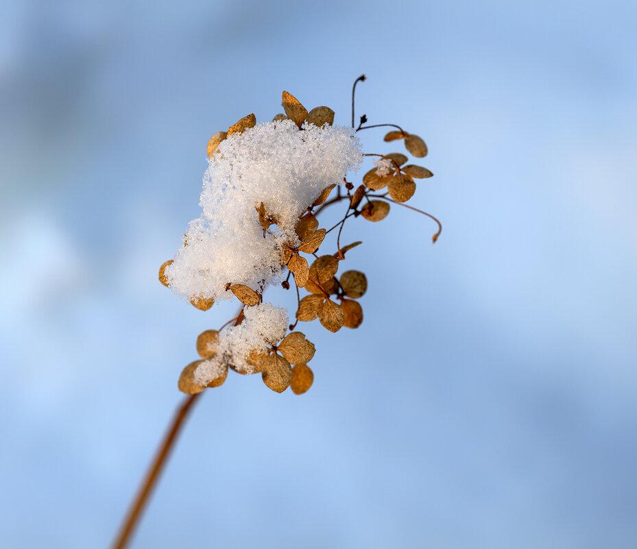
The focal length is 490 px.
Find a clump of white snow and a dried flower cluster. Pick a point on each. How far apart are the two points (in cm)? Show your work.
Clump of white snow: pixel (242, 191), depth ≈ 15.4 cm
Dried flower cluster: pixel (282, 238), depth ≈ 15.4 cm
Difference across the image ≈ 2.0 cm
Depth difference = 15.4 − 15.4 = 0.0 cm
Total distance = √(difference across the image² + depth difference²) = √(2.0² + 0.0²) = 2.0 cm
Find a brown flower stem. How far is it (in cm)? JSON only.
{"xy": [153, 473], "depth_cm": 18.5}
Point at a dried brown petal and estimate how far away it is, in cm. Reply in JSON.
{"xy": [277, 373], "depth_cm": 15.2}
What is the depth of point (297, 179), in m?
0.15
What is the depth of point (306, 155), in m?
0.15
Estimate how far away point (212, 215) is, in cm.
15.8
